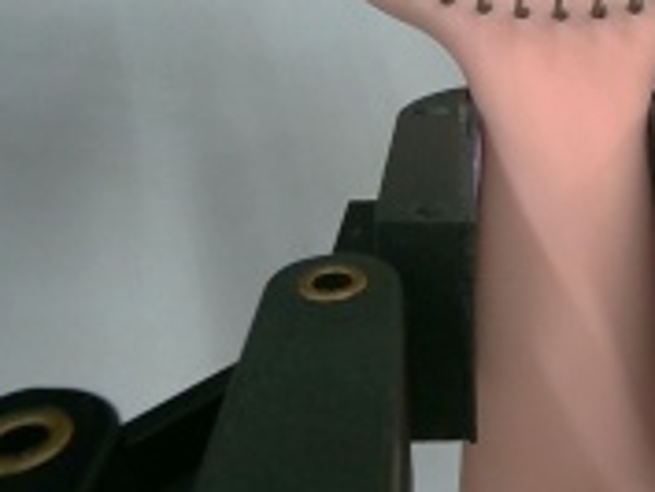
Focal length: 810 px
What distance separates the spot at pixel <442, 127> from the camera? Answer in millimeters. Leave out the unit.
99
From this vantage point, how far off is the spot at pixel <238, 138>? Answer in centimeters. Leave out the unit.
29.8
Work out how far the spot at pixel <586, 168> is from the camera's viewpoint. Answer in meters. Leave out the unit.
0.096
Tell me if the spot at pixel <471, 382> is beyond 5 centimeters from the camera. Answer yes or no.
yes
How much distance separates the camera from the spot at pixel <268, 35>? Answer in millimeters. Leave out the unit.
336
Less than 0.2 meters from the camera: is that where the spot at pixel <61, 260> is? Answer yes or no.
no
